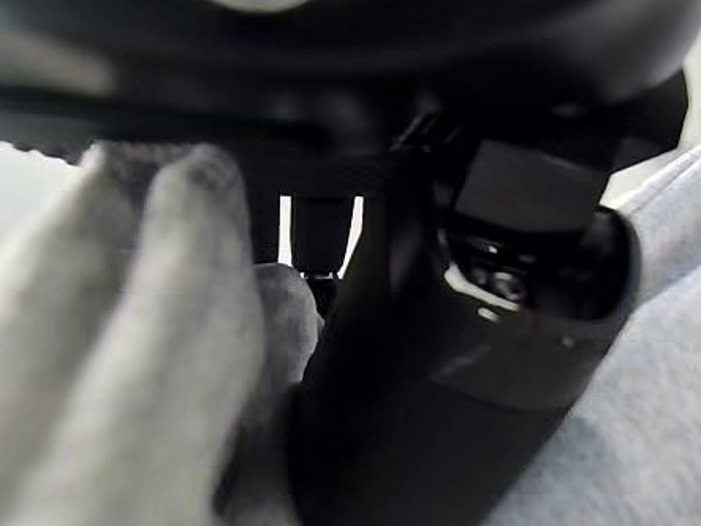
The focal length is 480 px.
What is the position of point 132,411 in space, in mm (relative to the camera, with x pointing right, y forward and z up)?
(-28, 58, -19)

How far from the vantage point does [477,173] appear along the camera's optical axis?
62 millimetres

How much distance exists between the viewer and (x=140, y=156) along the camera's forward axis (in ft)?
0.230

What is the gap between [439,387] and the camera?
0.210 ft

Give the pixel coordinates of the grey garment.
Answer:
[100,426]

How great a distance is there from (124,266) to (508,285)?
0.054m

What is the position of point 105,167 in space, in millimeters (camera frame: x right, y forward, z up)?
(-37, 70, 14)

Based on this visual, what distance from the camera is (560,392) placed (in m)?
0.065

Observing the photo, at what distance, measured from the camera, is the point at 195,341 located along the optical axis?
6.6 centimetres

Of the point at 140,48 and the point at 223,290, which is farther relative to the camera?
the point at 223,290

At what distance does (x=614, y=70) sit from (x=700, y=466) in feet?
0.212

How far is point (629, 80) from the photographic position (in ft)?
0.197

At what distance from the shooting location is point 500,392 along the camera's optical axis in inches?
2.50

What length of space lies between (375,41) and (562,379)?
47 mm

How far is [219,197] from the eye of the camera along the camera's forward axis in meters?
0.072
